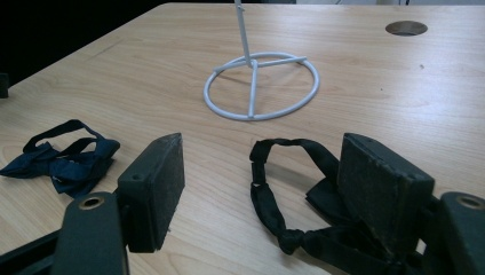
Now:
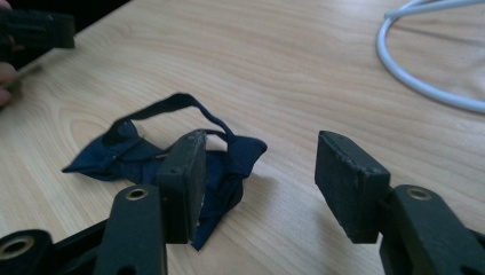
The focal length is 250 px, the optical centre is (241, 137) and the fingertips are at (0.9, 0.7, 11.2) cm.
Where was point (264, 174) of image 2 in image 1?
[123, 160]
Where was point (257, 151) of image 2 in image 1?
[112, 145]
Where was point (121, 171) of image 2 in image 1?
[37, 168]
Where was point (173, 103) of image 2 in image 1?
[70, 126]
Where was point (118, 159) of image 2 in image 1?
[34, 161]
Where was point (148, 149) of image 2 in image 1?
[53, 152]
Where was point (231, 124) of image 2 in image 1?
[111, 137]
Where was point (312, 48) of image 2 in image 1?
[172, 90]
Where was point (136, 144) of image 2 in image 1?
[46, 151]
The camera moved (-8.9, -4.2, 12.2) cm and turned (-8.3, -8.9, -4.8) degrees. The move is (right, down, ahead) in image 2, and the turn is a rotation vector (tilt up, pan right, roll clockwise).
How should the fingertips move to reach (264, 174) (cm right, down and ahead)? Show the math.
Match in image 1: (123, 160)
Lens distortion: small
Without the rotation = (123, 160) rotated by (8.3, 8.9, 4.8) degrees = (168, 116)
Disparity in x = 168 - 264 = -96 px
Pixels from centre = 168 - 241 = -73 px
Depth = (focal length · move right - pixels from centre · move ahead) / disparity = (250 · (-8.9) - (-73) · 12.2) / (-96) = (-2225 - (-890.6)) / (-96) = -1334.4 / (-96) = 13.9 cm
Right of the camera = (x - centre x) · depth / focal length = (264 - 241) · 13.9 / 250 = 1.3 cm
Down from the camera = (y - centre y) · depth / focal length = (174 - 137) · 13.9 / 250 = 2.1 cm
From the fingertips = (right, down, depth) - fingertips = (1.3, 2.1, 13.9) - (0.9, 0.7, 11.2) = (0.4, 1.4, 2.7) cm
Between the fingers? no
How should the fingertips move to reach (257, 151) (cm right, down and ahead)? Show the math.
Match in image 1: (112, 145)
Lens distortion: small
Without the rotation = (112, 145) rotated by (8.3, 8.9, 4.8) degrees = (158, 101)
Disparity in x = 158 - 257 = -99 px
Pixels from centre = 158 - 241 = -83 px
Depth = (focal length · move right - pixels from centre · move ahead) / disparity = (250 · (-8.9) - (-83) · 12.2) / (-99) = (-2225 - (-1012.6)) / (-99) = -1212.4 / (-99) = 12.2 cm
Right of the camera = (x - centre x) · depth / focal length = (257 - 241) · 12.2 / 250 = 0.8 cm
Down from the camera = (y - centre y) · depth / focal length = (151 - 137) · 12.2 / 250 = 0.7 cm
From the fingertips = (right, down, depth) - fingertips = (0.8, 0.7, 12.2) - (0.9, 0.7, 11.2) = (-0.1, 0.0, 1.0) cm
Between the fingers? maybe
